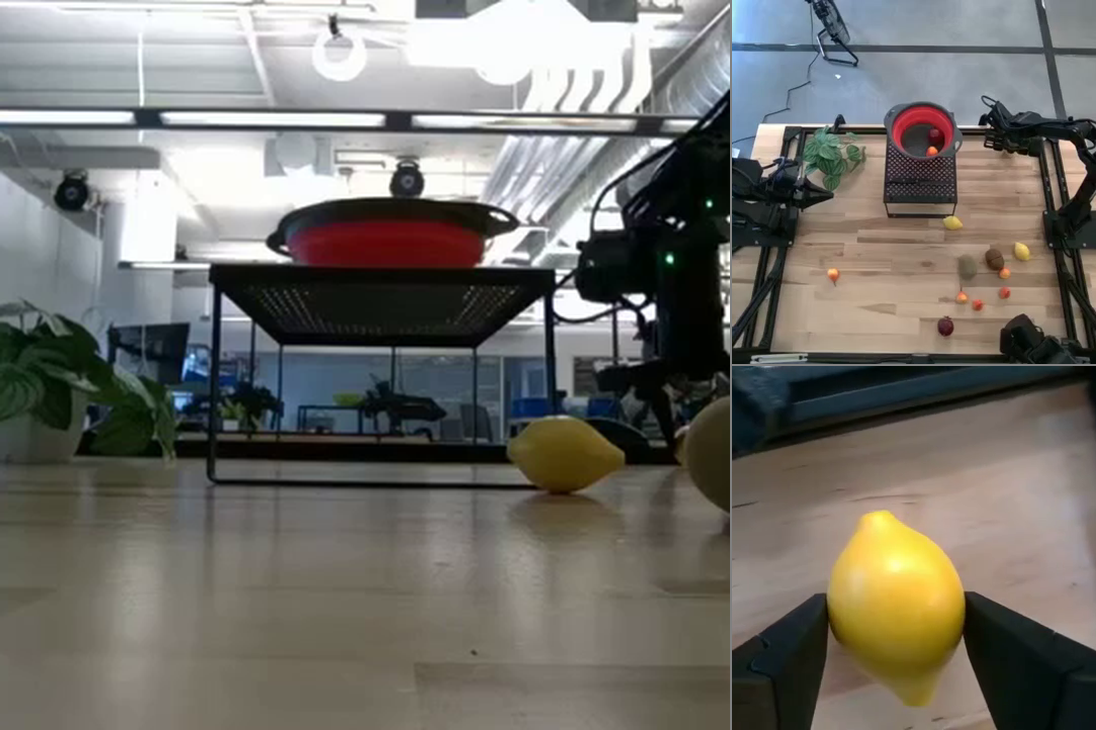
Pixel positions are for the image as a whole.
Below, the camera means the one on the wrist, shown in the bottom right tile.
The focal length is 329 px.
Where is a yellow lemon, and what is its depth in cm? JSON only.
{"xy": [896, 601], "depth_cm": 8.6}
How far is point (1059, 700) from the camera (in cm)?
6.0
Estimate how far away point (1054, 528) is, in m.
0.13
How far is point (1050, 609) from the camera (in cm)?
13.4
